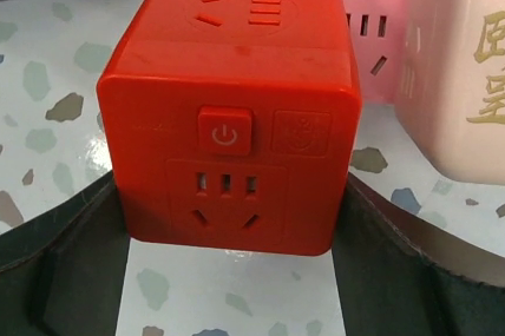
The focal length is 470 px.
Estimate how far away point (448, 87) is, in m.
0.116
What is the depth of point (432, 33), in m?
0.129
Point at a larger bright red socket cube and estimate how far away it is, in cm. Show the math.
Position in the image: (229, 94)
Endpoints: (99, 102), (357, 121)
Apparent size = sqrt((357 - 99)^2 + (121 - 102)^2) = 259 px
Actual size ≈ 5.8 cm
Distance from the camera = focal length * actual size / apparent size = 470 * 5.8 / 259 = 10.5 cm
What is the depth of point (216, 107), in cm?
10.3
